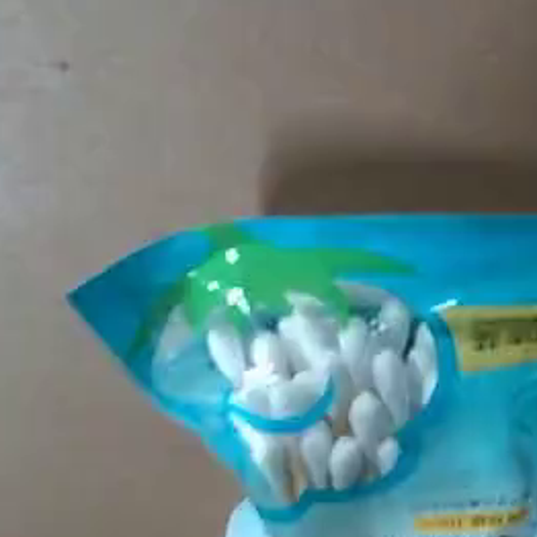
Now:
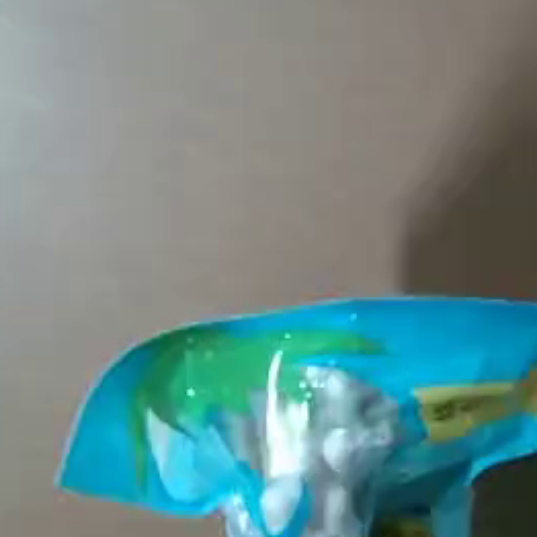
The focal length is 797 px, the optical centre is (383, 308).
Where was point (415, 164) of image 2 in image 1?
[318, 93]
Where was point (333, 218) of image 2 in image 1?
[227, 168]
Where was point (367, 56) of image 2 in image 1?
out of view
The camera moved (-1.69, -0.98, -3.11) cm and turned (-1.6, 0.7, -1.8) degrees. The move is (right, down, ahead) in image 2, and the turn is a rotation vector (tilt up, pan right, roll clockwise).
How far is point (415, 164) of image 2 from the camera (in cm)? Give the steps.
Same point in image 1: (318, 93)
Lens distortion: small
With the camera's turn undone = (318, 93) rotated by (1.6, -0.7, 1.8) degrees = (315, 67)
Parallax in x = 315 - 415 = -100 px
Pixels from centre = 315 - 383 = -68 px
Depth = (focal length * move right - pixels from centre * move ahead) / parallax = (797 * (-1.69) - (-68) * (-3.11)) / (-100) = (-1346.93 - 211.48) / (-100) = -1558.41 / (-100) = 15.6 cm
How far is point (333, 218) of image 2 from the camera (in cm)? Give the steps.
Same point in image 1: (227, 168)
Lens distortion: small
With the camera's turn undone = (227, 168) rotated by (1.6, -0.7, 1.8) degrees = (221, 140)
Parallax in x = 221 - 333 = -112 px
Pixels from centre = 221 - 383 = -162 px
Depth = (focal length * move right - pixels from centre * move ahead) / parallax = (797 * (-1.69) - (-162) * (-3.11)) / (-112) = (-1346.93 - 503.82) / (-112) = -1850.75 / (-112) = 16.5 cm
